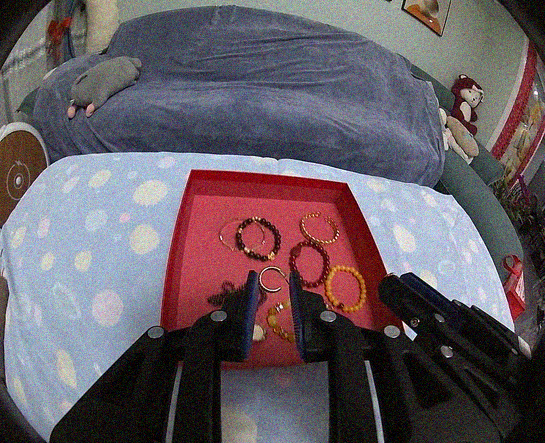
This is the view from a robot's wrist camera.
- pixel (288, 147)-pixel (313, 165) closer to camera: pixel (313, 165)
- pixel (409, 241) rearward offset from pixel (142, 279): 12.7 cm
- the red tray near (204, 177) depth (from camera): 28.3 cm
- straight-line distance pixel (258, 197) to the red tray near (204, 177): 8.9 cm
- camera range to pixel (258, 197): 32.4 cm
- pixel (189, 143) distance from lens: 72.1 cm
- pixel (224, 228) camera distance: 27.9 cm
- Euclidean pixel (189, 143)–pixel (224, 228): 59.6 cm
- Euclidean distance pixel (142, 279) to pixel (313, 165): 37.5 cm
